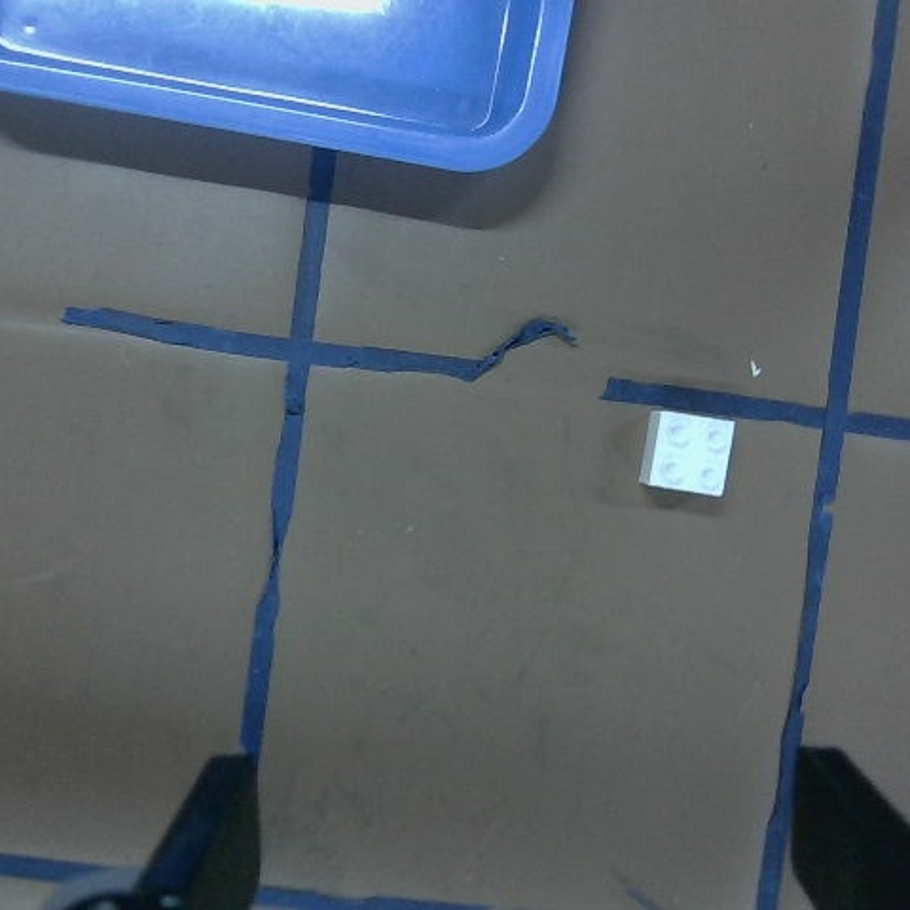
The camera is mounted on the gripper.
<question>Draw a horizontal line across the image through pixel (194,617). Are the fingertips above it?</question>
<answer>No.</answer>
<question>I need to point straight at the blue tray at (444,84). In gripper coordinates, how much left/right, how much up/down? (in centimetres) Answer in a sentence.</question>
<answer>The sideways and vertical offset from the gripper's axis to the blue tray at (444,84) is 1.8 cm to the left and 19.8 cm up.</answer>
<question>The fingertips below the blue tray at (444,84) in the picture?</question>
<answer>Yes.</answer>
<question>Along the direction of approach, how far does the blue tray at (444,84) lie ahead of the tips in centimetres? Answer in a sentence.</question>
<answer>Projected onto the approach axis, the distance from the fingertips to the blue tray at (444,84) comes to 24.0 cm.</answer>
